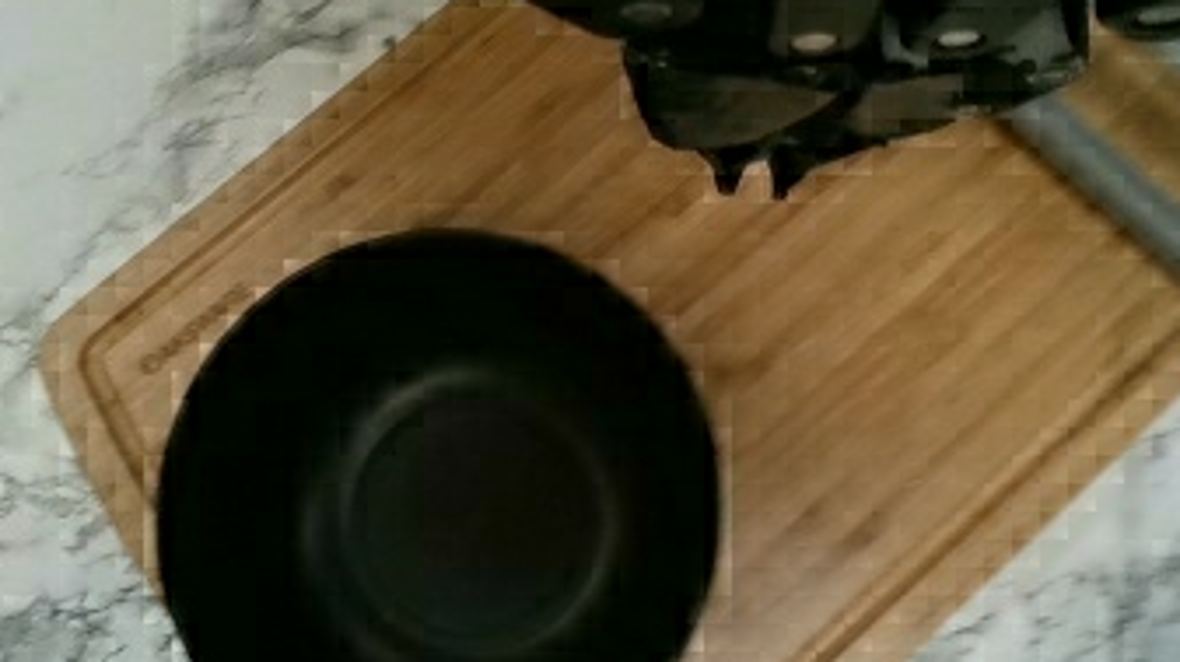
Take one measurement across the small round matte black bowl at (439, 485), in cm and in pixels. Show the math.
Actual size ≈ 16.6 cm
Edges: (159, 511), (716, 511)
Size in pixels = 716 − 159 = 557 px
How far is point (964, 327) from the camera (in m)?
0.385
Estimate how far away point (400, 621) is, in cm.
37.3
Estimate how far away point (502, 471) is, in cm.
38.5
